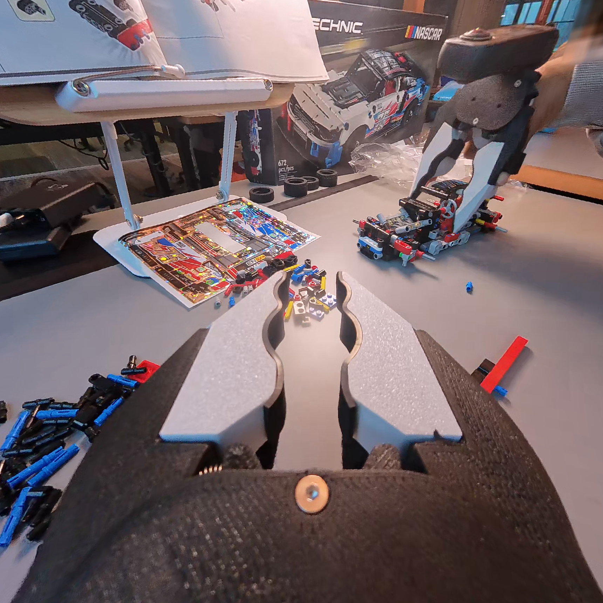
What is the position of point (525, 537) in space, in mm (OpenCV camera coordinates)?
(38, 40, 47)

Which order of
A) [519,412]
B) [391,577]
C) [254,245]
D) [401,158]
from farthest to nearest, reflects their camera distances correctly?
[401,158]
[254,245]
[519,412]
[391,577]

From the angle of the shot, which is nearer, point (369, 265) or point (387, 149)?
point (369, 265)

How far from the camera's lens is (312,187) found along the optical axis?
536mm

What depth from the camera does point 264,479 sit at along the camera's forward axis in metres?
0.052

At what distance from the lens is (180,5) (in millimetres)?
267

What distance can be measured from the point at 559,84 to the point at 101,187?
0.616 meters

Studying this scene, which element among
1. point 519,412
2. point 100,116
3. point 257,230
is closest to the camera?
point 519,412

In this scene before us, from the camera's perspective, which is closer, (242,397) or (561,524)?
(561,524)

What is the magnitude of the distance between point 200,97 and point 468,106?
11.16 inches

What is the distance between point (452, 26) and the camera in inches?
165.56

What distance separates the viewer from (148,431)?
6.6cm

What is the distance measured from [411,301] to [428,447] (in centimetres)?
24.2

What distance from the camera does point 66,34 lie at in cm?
21.3

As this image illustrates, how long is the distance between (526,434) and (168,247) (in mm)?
381

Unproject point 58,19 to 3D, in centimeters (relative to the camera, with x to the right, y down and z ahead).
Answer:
(-17.4, -20.3, 21.0)

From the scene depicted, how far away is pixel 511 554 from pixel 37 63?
34.4 centimetres

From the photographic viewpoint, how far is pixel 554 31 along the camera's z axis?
9.45 inches

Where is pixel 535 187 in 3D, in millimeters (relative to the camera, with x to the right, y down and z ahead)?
(485, -238, 561)

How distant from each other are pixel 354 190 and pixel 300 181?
10.6 cm

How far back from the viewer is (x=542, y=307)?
27.5cm

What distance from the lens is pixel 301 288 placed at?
29.4 cm
